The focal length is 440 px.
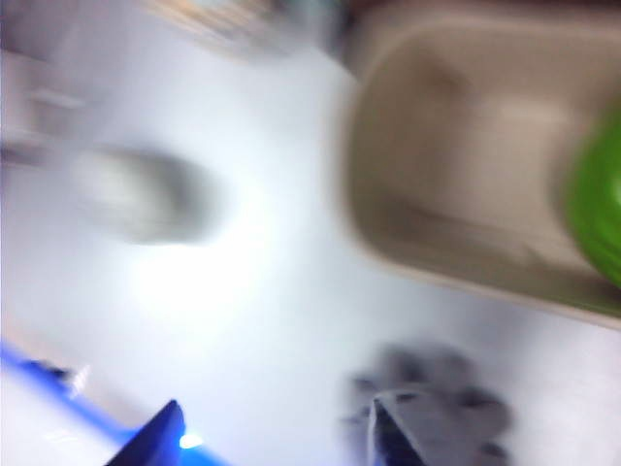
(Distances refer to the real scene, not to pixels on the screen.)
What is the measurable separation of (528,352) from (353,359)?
0.303 feet

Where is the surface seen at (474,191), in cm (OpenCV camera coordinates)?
(7.8, -2.0, 21.8)

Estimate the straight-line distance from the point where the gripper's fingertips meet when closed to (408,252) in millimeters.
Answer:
116

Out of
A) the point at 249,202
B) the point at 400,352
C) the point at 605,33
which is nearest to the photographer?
the point at 605,33

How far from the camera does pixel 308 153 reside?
267 millimetres

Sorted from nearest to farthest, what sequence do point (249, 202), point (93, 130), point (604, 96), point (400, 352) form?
point (604, 96), point (400, 352), point (249, 202), point (93, 130)

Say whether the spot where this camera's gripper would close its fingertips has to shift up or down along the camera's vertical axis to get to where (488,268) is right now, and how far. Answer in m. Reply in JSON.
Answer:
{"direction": "up", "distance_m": 0.021}

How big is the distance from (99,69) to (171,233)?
13.8cm

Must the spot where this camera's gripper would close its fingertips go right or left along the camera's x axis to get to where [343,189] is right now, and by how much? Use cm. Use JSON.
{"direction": "right", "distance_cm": 2.1}

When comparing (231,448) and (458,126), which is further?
(231,448)

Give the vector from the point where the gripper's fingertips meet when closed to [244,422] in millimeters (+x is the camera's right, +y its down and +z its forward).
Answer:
(-38, 86, 191)

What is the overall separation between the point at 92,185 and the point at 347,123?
0.540 feet

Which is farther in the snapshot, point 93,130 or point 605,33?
point 93,130

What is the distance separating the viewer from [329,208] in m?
0.263

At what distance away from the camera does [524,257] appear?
0.207 meters

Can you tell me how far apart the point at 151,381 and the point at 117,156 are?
0.159 m

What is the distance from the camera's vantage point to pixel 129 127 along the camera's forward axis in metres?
0.321

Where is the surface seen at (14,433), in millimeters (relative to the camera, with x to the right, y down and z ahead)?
(-258, 173, 375)

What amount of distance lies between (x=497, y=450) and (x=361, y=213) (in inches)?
5.58

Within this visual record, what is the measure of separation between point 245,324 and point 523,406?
0.165 m

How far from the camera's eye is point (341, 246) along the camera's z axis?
0.260 meters

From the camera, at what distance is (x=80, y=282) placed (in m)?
0.345

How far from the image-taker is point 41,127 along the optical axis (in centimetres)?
35.6

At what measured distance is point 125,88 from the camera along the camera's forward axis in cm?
32.1

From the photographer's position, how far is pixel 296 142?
26.9 cm

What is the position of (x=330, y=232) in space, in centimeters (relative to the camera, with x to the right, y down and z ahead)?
(0.9, 0.1, 26.2)

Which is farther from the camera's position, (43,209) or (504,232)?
(43,209)
